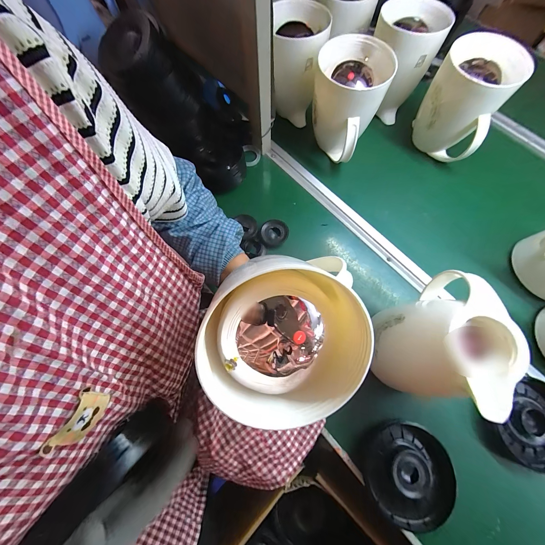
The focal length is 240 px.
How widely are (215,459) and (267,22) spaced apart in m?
0.68

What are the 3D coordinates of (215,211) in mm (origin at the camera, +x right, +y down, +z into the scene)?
(-95, -102, 402)

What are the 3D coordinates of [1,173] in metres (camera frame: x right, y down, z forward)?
(-0.156, -0.057, 0.138)

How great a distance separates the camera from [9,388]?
0.14 metres

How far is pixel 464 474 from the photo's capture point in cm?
42.8

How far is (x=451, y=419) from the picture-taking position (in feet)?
1.50

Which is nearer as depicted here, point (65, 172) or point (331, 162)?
point (65, 172)

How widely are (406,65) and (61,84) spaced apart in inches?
25.36

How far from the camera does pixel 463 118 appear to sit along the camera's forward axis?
0.49 m

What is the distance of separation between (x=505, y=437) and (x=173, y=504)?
56.4cm

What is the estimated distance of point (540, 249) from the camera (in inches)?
17.56

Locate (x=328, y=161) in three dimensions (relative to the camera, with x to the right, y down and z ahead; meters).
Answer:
(0.139, -0.279, 0.601)

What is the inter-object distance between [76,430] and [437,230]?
67.9 centimetres

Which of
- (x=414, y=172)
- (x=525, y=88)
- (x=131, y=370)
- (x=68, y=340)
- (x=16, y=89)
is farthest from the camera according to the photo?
(x=525, y=88)

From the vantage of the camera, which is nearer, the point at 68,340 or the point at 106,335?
the point at 68,340

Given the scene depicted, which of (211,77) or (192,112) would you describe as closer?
(192,112)

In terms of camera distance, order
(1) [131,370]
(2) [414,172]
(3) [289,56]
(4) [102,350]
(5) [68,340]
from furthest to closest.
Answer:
(2) [414,172] → (3) [289,56] → (1) [131,370] → (4) [102,350] → (5) [68,340]

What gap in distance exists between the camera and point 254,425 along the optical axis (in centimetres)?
21.5

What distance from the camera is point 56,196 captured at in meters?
0.16

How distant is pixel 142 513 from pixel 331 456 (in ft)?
1.10

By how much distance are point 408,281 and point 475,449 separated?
31.6 cm

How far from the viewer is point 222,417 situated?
35.7 centimetres

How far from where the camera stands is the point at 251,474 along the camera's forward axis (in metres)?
0.35
